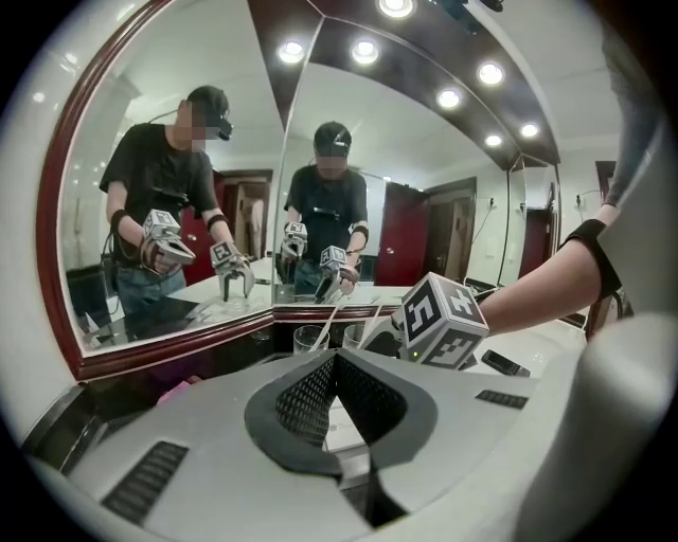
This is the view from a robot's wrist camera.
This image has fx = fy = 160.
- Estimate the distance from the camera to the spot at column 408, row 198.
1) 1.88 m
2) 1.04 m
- 1)
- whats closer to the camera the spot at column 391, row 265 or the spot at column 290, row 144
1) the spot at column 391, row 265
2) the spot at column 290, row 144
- 2)
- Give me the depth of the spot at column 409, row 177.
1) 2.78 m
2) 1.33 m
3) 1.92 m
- 3)
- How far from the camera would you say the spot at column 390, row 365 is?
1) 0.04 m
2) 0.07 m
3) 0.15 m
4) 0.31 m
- 2)
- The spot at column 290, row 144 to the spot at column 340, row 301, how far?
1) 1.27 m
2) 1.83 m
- 2)
